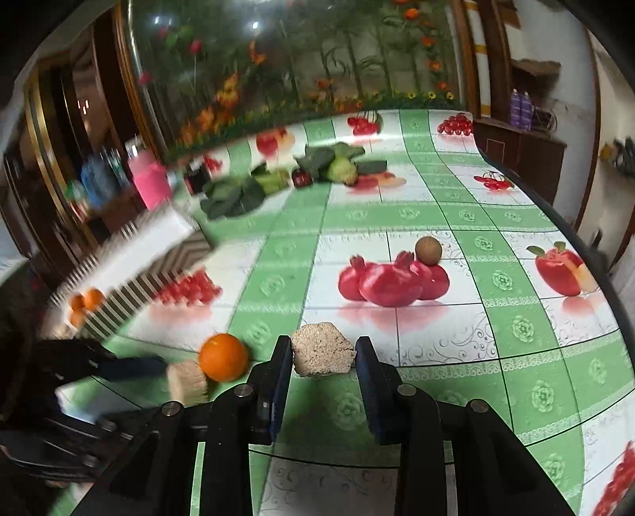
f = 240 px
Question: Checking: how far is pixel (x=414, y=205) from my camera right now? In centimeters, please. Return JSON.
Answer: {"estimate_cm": 26.2}

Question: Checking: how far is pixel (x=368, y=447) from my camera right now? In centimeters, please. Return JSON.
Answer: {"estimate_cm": 10.6}

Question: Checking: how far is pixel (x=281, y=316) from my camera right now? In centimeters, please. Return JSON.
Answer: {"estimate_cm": 18.2}

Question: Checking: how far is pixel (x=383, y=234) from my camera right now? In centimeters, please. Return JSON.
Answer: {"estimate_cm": 23.1}

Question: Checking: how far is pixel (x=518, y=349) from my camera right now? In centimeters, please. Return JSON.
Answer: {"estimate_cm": 11.9}

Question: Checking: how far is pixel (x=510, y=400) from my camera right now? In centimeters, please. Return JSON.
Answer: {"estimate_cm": 9.9}

